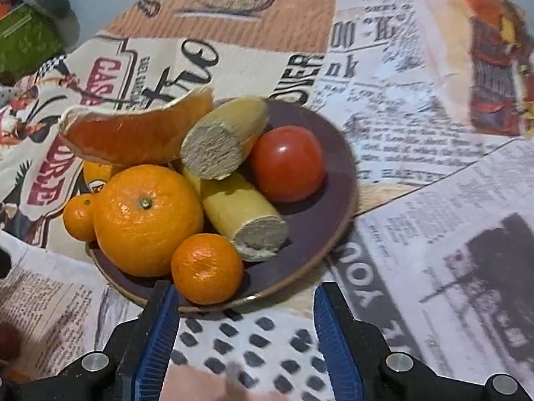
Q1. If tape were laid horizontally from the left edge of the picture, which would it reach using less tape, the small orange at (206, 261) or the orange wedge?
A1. the orange wedge

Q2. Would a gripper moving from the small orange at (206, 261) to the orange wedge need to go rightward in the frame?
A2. no

